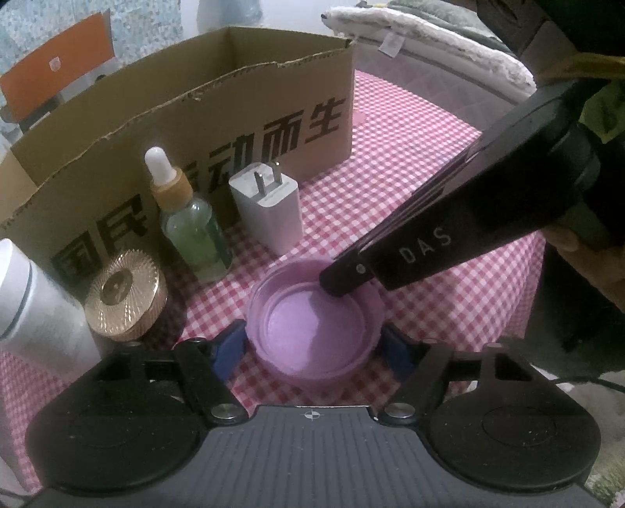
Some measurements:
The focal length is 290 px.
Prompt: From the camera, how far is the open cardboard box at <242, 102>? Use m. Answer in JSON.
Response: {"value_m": 0.140}

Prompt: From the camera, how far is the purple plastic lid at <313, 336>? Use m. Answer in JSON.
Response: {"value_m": 0.144}

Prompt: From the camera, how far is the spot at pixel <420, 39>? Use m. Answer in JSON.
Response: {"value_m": 0.444}

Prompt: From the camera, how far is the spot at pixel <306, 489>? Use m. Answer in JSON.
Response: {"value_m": 0.038}

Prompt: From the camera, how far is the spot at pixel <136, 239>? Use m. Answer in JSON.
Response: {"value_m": 0.151}

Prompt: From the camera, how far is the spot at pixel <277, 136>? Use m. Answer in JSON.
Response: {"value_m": 0.173}

